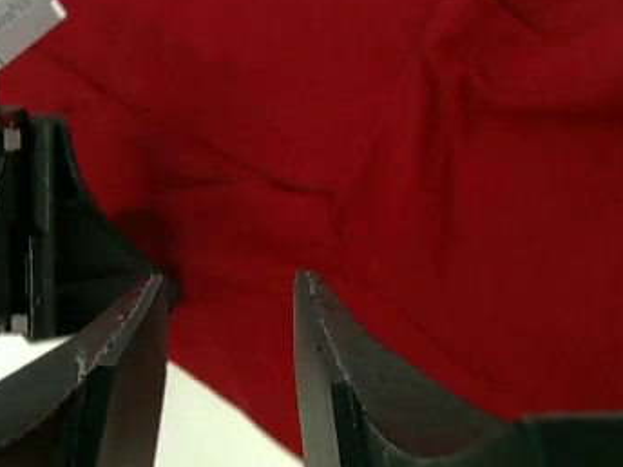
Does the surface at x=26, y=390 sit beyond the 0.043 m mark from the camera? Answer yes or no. Yes
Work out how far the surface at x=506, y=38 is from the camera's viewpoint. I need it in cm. 27.4 cm
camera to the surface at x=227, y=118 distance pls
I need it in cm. 35.7 cm
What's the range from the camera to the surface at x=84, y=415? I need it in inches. 3.1 in
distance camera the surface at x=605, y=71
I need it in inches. 9.9 in
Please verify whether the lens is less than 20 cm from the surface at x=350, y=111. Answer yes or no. No
